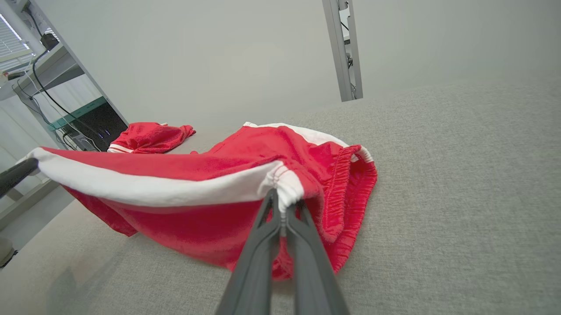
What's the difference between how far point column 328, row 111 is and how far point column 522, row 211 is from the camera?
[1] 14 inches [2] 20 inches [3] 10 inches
3
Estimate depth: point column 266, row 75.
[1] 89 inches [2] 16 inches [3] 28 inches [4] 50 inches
3
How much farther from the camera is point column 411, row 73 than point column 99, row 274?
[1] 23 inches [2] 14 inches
2
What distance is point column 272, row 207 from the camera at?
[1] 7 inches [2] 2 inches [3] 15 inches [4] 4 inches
4
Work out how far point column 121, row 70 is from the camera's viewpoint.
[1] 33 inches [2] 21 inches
1
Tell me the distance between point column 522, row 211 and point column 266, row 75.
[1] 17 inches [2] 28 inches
2
